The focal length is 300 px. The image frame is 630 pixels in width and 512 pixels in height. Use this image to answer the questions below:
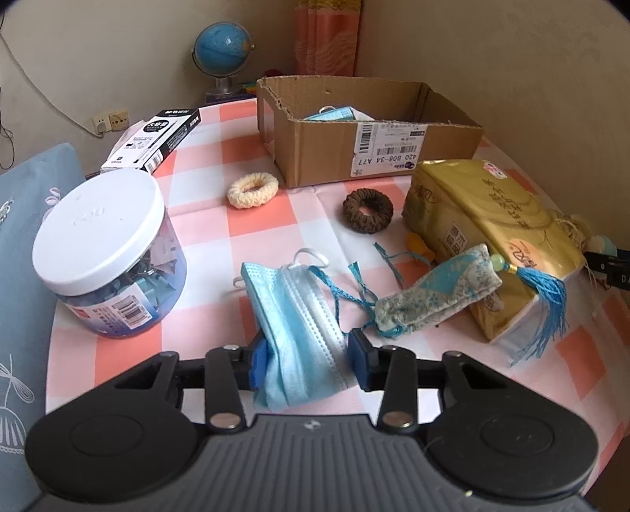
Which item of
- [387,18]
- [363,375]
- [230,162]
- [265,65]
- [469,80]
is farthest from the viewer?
[265,65]

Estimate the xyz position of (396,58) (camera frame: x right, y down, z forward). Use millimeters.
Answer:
(203, -495, 559)

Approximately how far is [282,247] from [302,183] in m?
0.07

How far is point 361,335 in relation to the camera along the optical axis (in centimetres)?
12.4

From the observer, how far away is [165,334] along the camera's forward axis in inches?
6.69

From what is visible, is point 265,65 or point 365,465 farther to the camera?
point 265,65

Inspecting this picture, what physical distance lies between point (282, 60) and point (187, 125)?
3.066 feet

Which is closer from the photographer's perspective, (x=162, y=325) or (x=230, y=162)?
(x=162, y=325)

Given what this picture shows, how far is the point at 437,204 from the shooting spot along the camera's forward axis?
7.60 inches

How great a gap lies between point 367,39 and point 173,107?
81.7cm

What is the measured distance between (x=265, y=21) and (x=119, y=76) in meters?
0.62

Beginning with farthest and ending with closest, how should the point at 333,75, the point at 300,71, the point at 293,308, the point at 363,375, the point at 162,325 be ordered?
1. the point at 300,71
2. the point at 333,75
3. the point at 162,325
4. the point at 293,308
5. the point at 363,375

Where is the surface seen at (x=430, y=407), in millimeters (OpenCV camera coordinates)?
(67, 82, 143)

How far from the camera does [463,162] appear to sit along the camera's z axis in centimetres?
20.7

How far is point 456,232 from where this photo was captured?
182 mm

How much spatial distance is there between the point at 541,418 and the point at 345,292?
0.496ft

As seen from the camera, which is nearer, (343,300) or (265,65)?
(343,300)

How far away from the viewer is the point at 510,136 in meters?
0.35

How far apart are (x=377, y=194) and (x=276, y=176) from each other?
0.324 feet

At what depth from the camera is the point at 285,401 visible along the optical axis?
0.12 m

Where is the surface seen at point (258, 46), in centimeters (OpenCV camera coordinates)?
(-21.3, -85.9, 91.7)

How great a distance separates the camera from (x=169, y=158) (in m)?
0.30

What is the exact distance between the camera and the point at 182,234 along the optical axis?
8.81 inches
